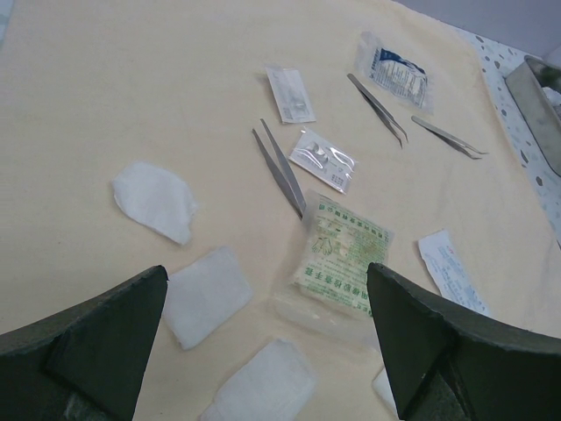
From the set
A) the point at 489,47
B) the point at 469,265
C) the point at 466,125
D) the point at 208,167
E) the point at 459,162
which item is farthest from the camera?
the point at 489,47

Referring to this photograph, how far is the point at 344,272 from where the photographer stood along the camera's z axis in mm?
276

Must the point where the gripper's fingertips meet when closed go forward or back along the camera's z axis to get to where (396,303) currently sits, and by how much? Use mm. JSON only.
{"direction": "back", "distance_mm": 37}

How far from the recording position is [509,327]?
8.0 cm

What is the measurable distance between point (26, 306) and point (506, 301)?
1.399 feet

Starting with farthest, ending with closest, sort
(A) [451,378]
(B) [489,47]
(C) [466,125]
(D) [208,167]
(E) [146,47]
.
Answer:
(B) [489,47]
(C) [466,125]
(E) [146,47]
(D) [208,167]
(A) [451,378]

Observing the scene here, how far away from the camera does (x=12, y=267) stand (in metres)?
0.205

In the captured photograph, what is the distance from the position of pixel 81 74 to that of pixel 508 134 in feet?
1.939

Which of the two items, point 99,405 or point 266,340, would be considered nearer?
point 99,405

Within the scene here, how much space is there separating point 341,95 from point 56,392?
1.301 ft

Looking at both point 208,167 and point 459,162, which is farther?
point 459,162

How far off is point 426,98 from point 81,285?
472 millimetres

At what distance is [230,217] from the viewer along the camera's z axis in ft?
0.912

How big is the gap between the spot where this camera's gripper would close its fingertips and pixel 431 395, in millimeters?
80

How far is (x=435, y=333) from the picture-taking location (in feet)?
0.277

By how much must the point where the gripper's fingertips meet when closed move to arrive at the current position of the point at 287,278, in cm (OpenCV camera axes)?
(1.0, 2.8, 12.7)

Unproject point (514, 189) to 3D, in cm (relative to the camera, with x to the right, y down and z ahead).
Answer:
(31.6, -3.3, 46.8)

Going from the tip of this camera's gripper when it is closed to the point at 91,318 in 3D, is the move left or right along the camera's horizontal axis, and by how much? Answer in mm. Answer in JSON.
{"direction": "left", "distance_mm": 43}

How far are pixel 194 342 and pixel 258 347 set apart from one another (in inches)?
1.79

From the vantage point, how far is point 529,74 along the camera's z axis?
1.936 feet

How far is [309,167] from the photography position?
0.337 metres

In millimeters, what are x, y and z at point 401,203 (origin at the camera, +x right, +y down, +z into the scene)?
(125, -11, 369)

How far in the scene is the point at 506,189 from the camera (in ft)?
1.515

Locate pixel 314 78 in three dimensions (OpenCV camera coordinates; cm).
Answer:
(3.3, -15.9, 40.1)

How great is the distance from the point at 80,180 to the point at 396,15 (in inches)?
21.20

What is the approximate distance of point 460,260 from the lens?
0.365m

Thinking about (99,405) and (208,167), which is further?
(208,167)
